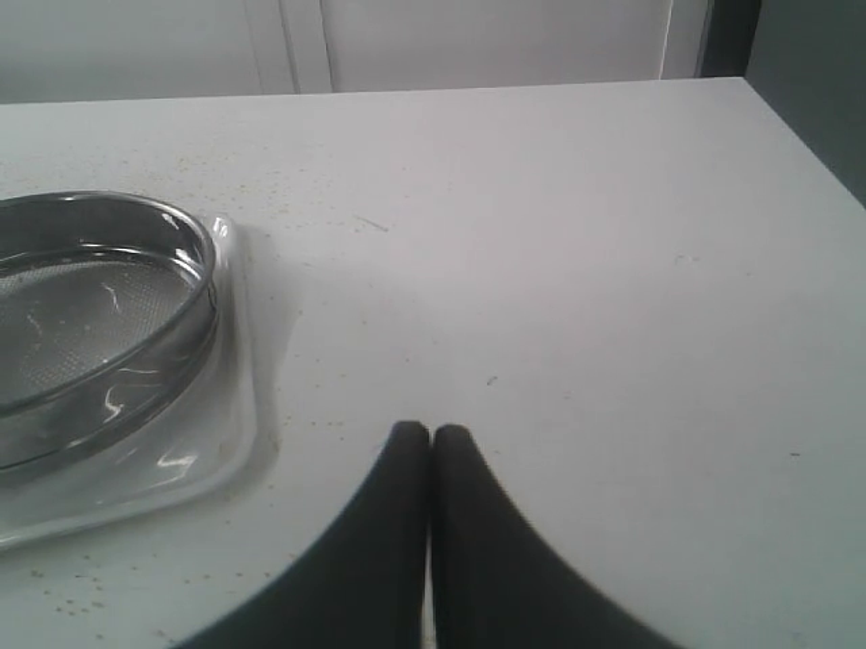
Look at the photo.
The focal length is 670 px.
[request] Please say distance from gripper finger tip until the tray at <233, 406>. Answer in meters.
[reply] Around 0.250 m, I'd say.
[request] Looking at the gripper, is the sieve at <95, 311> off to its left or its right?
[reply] left
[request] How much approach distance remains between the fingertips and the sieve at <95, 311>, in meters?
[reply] The sieve at <95, 311> is 0.271 m ahead.
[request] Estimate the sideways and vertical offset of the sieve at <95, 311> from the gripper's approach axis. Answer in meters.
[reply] Go 0.195 m to the left and 0.075 m down.
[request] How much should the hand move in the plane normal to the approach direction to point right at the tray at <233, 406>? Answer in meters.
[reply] Aligning the claw with the tray at <233, 406> in the gripper frame takes 0.100 m to the left and 0.102 m down.
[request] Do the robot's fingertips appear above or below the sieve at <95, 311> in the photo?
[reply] In the photo, the robot's fingertips are below the sieve at <95, 311>.
